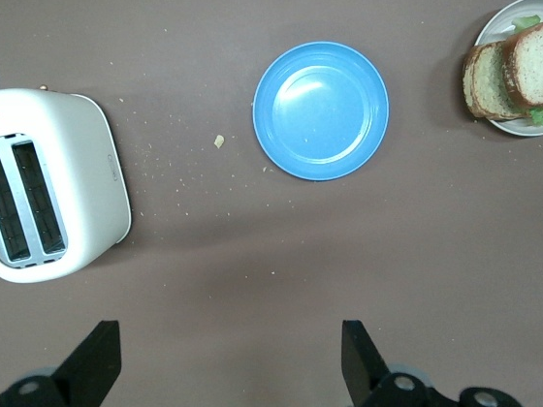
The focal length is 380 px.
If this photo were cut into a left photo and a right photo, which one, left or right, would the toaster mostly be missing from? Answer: Right
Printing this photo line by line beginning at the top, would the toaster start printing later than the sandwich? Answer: Yes
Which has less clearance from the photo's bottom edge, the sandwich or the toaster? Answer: The toaster
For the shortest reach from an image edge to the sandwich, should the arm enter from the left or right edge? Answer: Right
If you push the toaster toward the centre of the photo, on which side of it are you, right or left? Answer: Left
